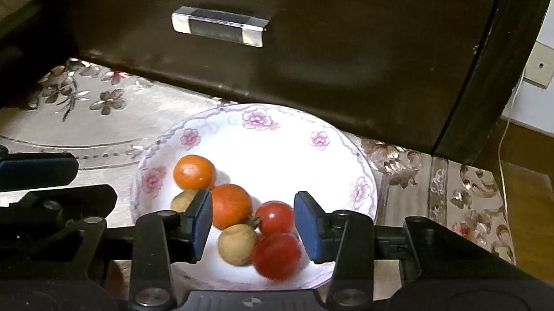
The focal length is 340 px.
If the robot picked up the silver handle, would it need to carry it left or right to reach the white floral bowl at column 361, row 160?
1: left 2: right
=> 2
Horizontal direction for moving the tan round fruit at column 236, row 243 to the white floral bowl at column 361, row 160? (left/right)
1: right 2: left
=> 1
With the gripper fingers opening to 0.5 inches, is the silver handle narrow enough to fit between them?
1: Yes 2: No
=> 2
